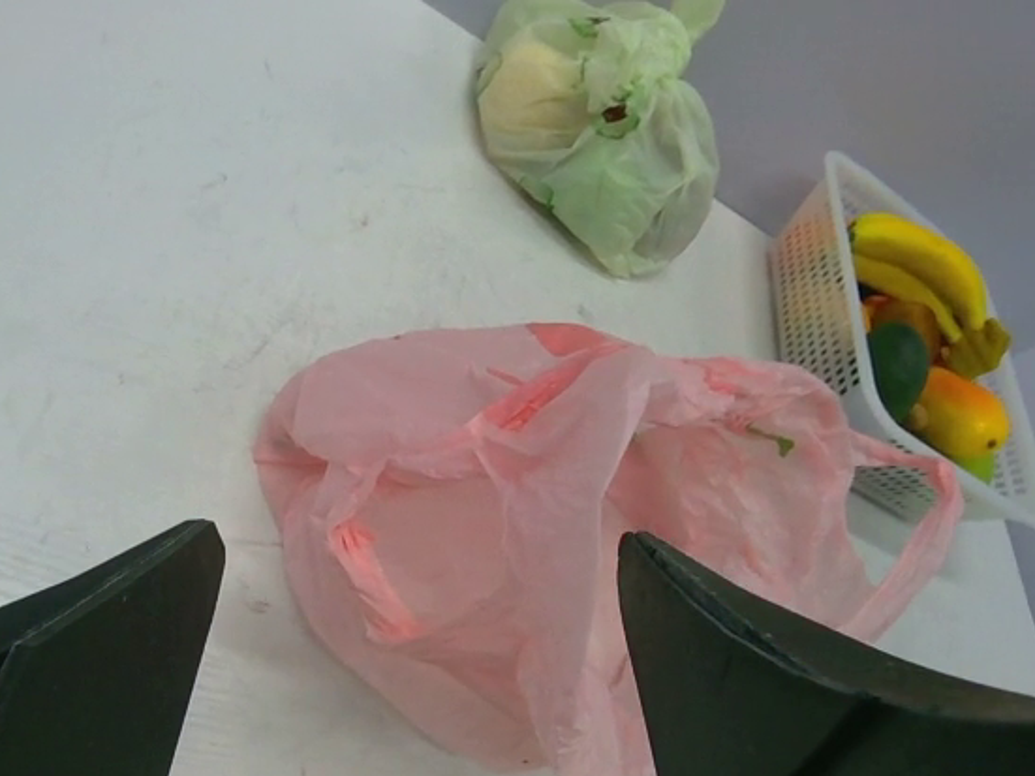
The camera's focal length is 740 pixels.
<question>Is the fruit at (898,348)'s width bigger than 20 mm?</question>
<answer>yep</answer>
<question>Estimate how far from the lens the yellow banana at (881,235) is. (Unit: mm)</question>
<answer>It's about 659 mm away.</answer>
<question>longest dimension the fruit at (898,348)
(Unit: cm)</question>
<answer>Best guess, 6.9 cm.</answer>
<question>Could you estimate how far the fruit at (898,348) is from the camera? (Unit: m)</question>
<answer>0.580 m from the camera.</answer>
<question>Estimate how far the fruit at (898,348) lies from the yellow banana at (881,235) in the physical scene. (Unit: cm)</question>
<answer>Around 14.3 cm, point to point.</answer>
